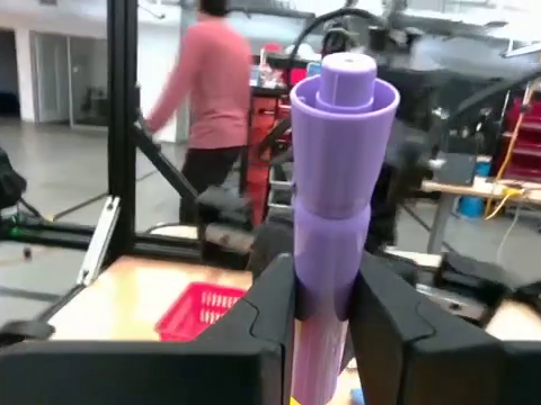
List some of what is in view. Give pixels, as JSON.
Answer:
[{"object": "person", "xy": [218, 91]}]

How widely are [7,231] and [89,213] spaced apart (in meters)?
2.700

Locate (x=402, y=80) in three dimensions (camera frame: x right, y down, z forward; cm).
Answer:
(8.1, -7.4, 21.9)

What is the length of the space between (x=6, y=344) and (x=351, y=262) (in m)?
0.483

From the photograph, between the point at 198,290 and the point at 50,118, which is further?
the point at 50,118

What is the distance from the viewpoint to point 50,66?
504.3cm

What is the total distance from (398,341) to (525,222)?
5.273m

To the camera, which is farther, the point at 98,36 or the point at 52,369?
the point at 98,36

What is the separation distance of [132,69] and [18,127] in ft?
19.416

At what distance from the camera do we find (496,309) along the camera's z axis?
0.633ft

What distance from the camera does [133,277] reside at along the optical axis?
586 millimetres

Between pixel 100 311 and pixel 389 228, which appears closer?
pixel 389 228

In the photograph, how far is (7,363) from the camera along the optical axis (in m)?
0.036

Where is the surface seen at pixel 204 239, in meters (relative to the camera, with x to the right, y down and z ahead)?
(-0.043, 0.024, 0.240)

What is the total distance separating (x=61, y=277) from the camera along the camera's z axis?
2.150 metres

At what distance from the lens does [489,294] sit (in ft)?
0.630

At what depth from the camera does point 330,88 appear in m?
0.062

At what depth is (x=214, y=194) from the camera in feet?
0.765
